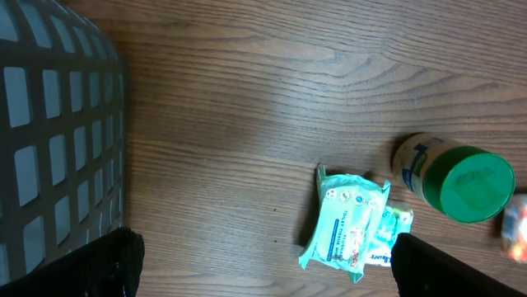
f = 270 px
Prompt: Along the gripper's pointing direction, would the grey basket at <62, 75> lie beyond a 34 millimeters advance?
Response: yep

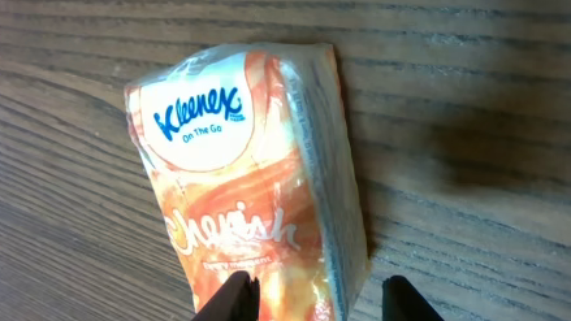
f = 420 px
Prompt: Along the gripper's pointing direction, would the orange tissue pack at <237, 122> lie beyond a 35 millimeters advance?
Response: nope

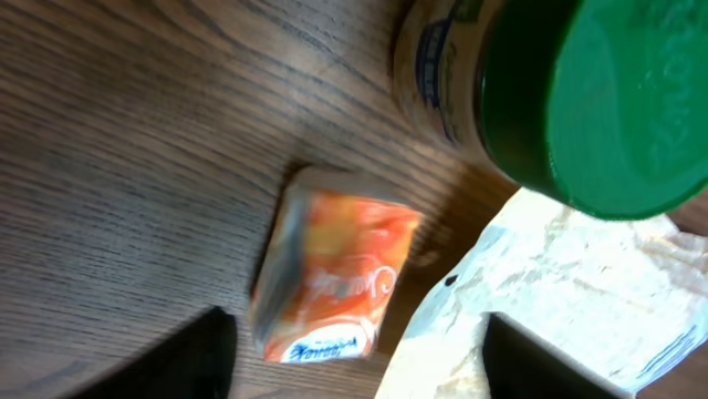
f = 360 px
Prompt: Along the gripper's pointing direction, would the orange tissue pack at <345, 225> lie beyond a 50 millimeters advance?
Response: nope

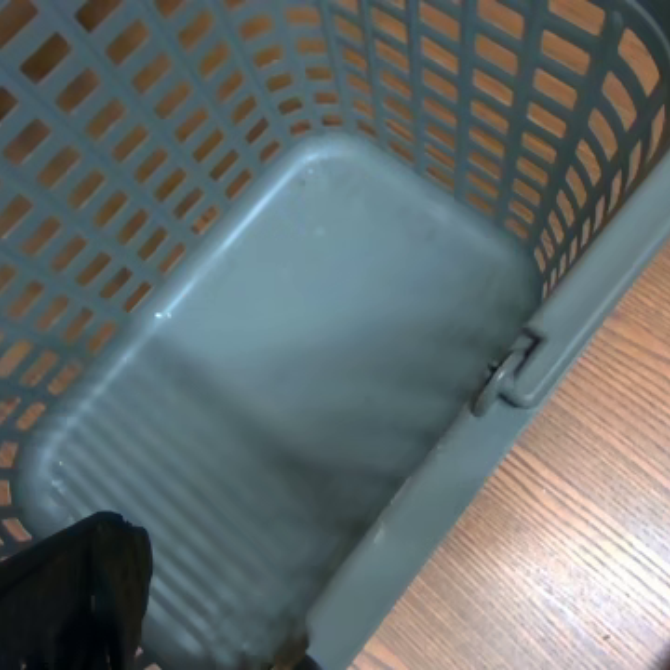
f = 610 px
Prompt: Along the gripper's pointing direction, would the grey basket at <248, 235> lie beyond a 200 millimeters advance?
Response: yep

